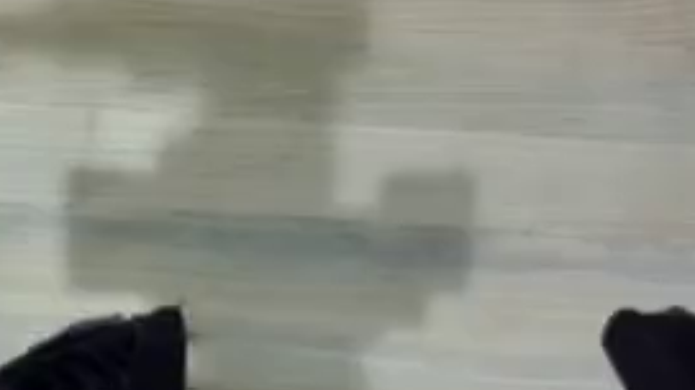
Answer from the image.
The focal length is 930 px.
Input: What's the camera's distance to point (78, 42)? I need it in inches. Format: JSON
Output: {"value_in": 16.9}
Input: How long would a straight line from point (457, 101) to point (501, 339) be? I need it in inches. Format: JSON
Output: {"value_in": 4.8}
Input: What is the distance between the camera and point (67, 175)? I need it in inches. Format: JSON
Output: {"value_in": 17.1}
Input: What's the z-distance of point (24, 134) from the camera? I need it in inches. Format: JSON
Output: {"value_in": 16.9}
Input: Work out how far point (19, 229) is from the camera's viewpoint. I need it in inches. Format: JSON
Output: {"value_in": 17.1}
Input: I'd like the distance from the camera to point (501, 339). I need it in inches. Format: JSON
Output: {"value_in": 19.1}
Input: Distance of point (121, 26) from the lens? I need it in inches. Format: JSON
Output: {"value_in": 17.0}
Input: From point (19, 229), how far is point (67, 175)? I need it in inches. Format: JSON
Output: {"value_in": 1.4}
